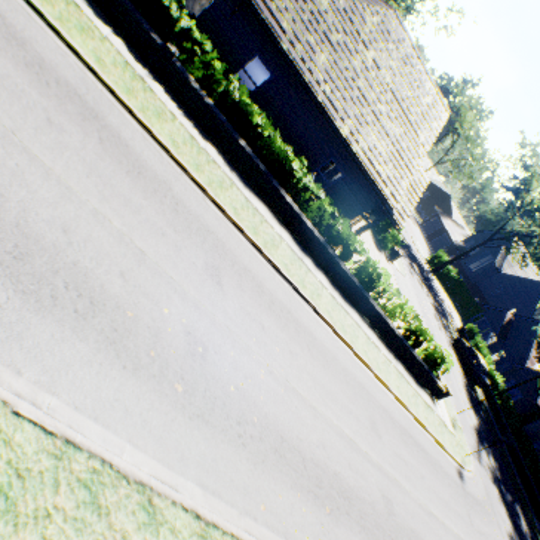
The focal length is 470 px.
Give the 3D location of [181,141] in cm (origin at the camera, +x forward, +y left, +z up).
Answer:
(1432, 255, 375)

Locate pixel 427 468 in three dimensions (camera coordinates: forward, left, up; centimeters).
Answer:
(1785, -618, -772)

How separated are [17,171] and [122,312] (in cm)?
290

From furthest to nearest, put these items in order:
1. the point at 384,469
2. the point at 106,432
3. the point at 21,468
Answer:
the point at 384,469 → the point at 106,432 → the point at 21,468

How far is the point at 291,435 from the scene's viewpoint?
10956mm

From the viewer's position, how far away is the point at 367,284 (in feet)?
68.2

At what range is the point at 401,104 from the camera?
70.7 feet

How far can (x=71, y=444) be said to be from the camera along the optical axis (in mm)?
6264

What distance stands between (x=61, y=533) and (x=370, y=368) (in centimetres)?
1404

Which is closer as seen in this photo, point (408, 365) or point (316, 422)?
point (316, 422)

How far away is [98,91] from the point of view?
12.0 meters

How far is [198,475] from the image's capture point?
7.93m

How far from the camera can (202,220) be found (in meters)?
13.0

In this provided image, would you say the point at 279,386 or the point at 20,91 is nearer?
the point at 20,91

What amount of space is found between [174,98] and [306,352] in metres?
9.09

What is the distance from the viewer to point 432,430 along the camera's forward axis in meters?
20.7

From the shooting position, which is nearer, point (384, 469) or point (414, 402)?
point (384, 469)

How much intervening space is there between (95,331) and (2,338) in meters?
1.55

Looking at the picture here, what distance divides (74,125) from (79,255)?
354 centimetres

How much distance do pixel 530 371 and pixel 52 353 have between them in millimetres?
52322

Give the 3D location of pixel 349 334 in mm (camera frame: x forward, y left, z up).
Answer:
(17958, -3088, -2501)

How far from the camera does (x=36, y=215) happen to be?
8077mm

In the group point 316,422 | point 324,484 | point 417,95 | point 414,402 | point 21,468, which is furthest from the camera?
point 417,95
